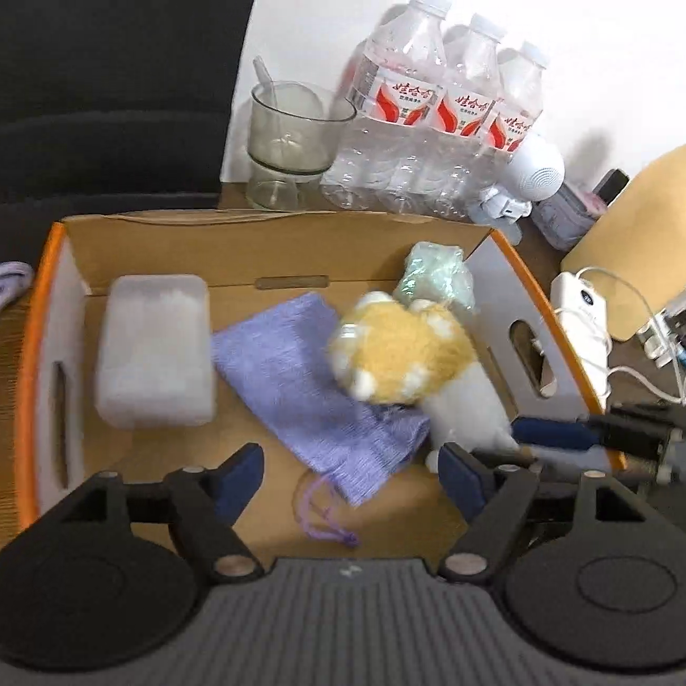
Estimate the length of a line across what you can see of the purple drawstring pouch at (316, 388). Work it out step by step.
True size: about 13.5 cm
Edges: (253, 315), (391, 475)
Apparent size = sqrt((391 - 253)^2 + (475 - 315)^2) = 211 px
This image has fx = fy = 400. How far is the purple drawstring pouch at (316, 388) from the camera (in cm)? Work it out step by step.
Depth = focal length * true size / apparent size = 400 * 13.5 / 211 = 25.6 cm
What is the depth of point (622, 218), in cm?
34.8
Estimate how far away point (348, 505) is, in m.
0.21
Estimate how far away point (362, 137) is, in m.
0.30
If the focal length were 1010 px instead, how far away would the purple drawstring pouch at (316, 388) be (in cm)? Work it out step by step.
Depth = focal length * true size / apparent size = 1010 * 13.5 / 211 = 64.6 cm
